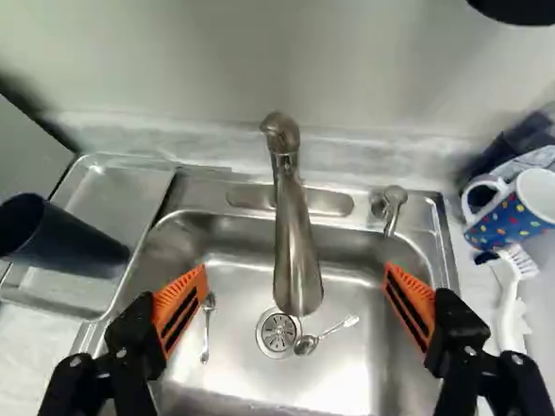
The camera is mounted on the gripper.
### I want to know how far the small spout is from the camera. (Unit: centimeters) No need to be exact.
39 cm.

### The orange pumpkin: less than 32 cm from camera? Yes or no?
I don't see an orange pumpkin.

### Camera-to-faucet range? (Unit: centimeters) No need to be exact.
22 cm.

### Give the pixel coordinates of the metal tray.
(97,195)

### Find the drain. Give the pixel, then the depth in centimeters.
(277,333), 54 cm

